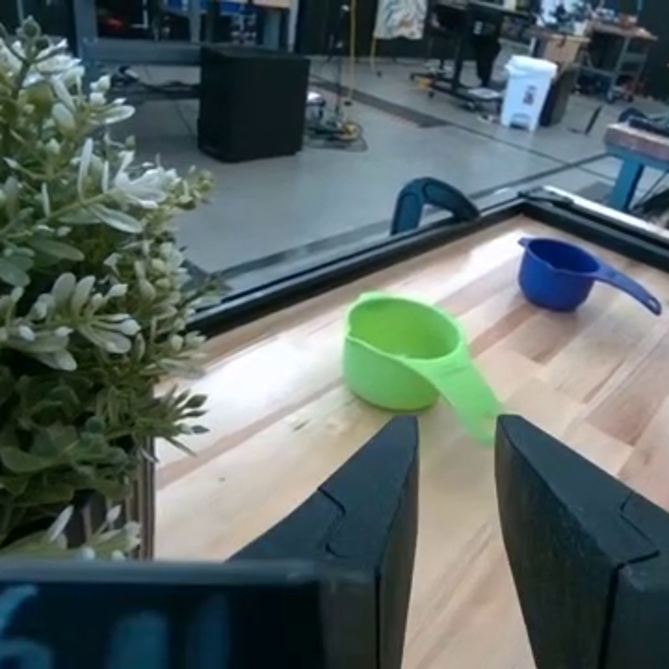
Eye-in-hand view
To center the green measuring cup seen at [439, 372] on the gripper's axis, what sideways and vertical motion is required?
0.007 metres to the right, 0.088 metres down
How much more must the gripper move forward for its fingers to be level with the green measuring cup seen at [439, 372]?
0.241 metres
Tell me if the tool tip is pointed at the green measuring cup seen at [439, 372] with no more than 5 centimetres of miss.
No
